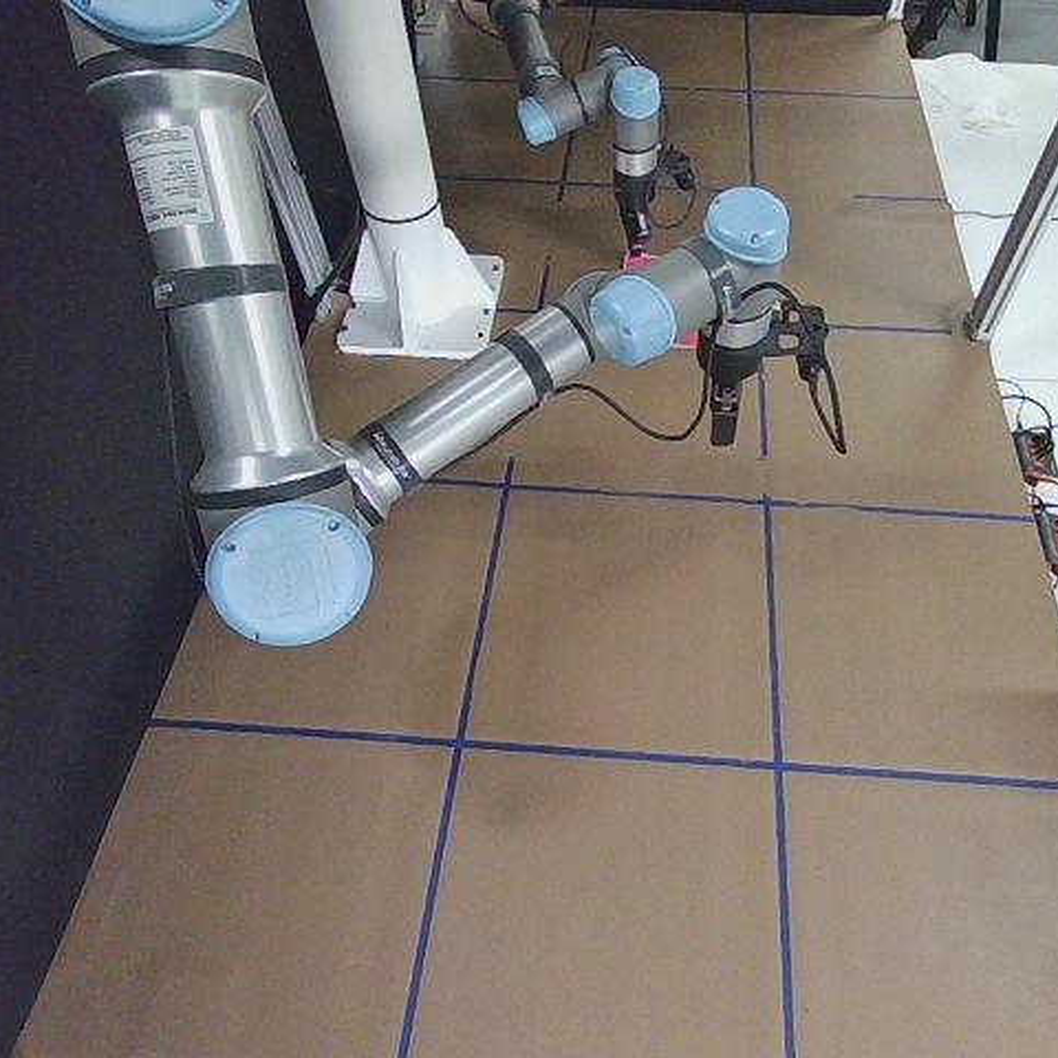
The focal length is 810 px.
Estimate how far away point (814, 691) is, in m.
1.062
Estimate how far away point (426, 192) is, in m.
1.251
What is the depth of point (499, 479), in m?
1.262
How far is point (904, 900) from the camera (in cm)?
91.8
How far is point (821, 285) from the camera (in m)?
1.532
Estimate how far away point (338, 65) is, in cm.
107.7
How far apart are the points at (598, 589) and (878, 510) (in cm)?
44.4
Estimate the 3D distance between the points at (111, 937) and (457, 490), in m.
0.693
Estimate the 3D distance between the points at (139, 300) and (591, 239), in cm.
83.7
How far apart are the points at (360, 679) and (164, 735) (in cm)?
24.7
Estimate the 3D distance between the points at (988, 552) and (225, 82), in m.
1.086
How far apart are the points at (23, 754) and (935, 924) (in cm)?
105.7
